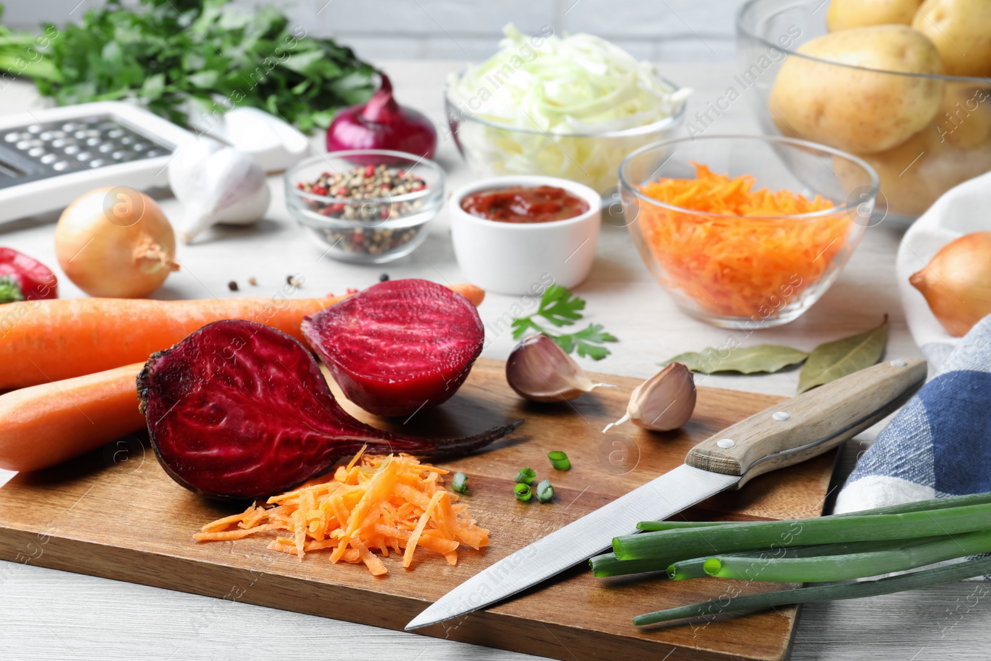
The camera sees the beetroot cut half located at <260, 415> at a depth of 50.7 centimetres.
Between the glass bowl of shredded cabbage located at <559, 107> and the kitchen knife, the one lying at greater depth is the glass bowl of shredded cabbage.
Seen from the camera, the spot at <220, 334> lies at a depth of 50.7 centimetres.
